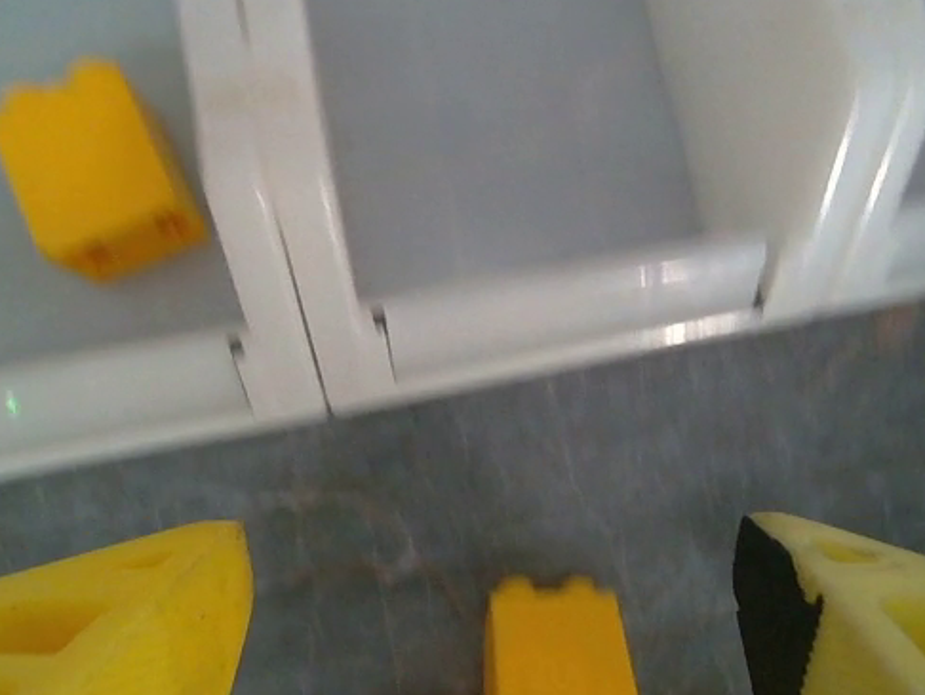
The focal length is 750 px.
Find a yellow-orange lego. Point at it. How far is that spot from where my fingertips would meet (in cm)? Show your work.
Where the fingertips would meet: pixel (485, 555), depth ≈ 9.4 cm
Yellow-orange lego: pixel (558, 675), depth ≈ 16.9 cm
Ahead = object depth - fingertip depth = 16.9 - 9.4 = 7.5 cm
Right of the fingertips ≈ 1.8 cm
Down from the fingertips ≈ 5.5 cm
Distance = √(ahead² + right² + down²) = √(7.5² + 1.8² + 5.5²) = 9.5 cm
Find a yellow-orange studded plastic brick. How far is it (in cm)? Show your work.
Location: (94, 176)
Opposite edges: (55, 84), (135, 270)
Span in pixels = √((135 - 55)² + (270 - 84)²) = 202 px
Real span ≈ 4.7 cm
Distance from the camera = focal length × real span / span in pixels = 750 × 4.7 / 202 = 17.5 cm
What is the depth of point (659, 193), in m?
0.216
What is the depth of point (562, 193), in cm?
21.3
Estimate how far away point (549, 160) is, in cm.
21.4
